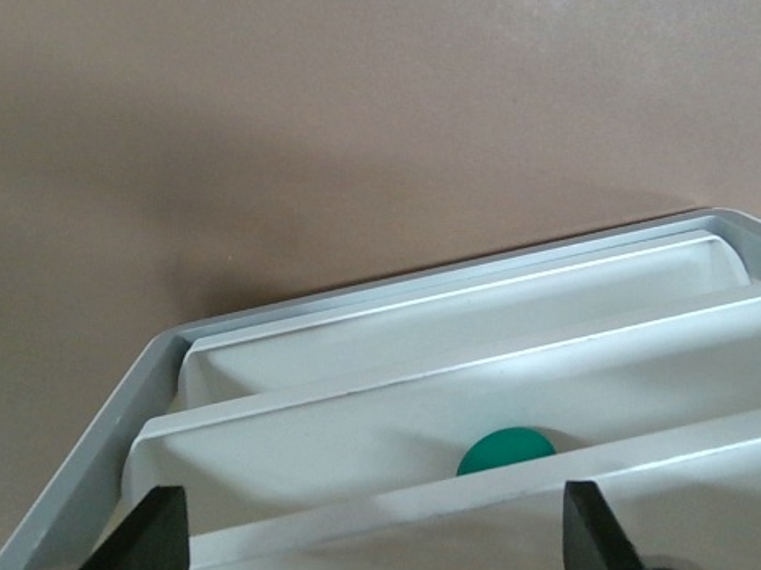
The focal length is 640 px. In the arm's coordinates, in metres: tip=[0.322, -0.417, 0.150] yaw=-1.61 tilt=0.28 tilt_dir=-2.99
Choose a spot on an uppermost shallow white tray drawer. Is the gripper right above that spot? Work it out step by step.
Uppermost shallow white tray drawer: pixel (536, 298)
Going straight down, the gripper lands at: (377, 276)
Gap right in the image ≈ 0.075 m
Gap up in the image ≈ -0.009 m
Image right, in the arm's axes = (cos(yaw), sin(yaw)) = (cos(-1.61), sin(-1.61)) = (-0.039, -0.999)
Image up, in the arm's axes = (-sin(yaw), cos(yaw)) = (0.999, -0.039)
Move = gap right × image right + gap up × image up = 0.075 × (-0.039, -0.999) + (-0.009) × (0.999, -0.039) = (-0.012, -0.075) m
Target = tip + move = (0.322, -0.417) + (-0.012, -0.075) = (0.310, -0.492) m
Length of the move = √((-0.012)² + (-0.075)²) = 0.076 m
Lined up (within 0.02 m)? 0.076 ≥ 0.02, so no
